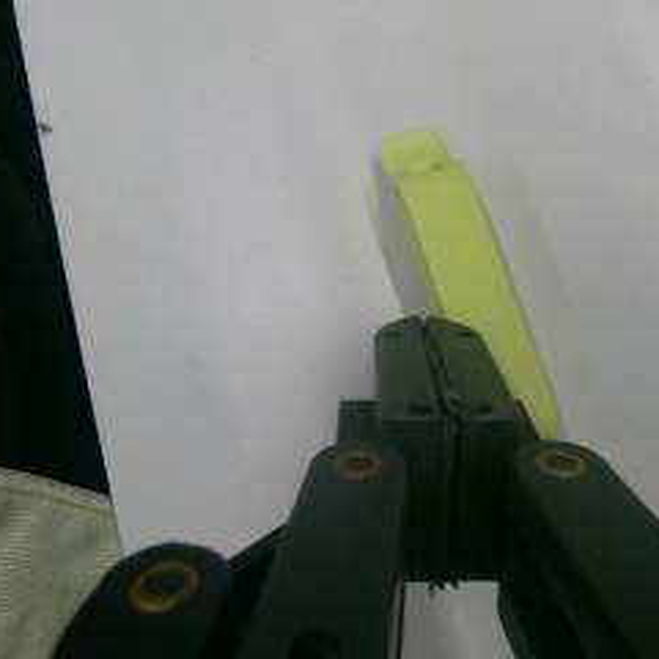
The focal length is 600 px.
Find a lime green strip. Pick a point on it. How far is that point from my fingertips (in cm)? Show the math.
Where the fingertips would meet: pixel (416, 375), depth ≈ 11.2 cm
Lime green strip: pixel (440, 210), depth ≈ 11.1 cm
Forward = object depth - fingertip depth = 11.1 - 11.2 = -0.1 cm
Right of the fingertips ≈ 0.4 cm
Down from the fingertips ≈ -3.1 cm
Distance = √(forward² + right² + down²) = √((-0.1)² + 0.4² + (-3.1)²) = 3.1 cm
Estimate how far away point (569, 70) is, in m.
0.12
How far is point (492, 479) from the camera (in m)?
0.07
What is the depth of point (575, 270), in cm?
11.5
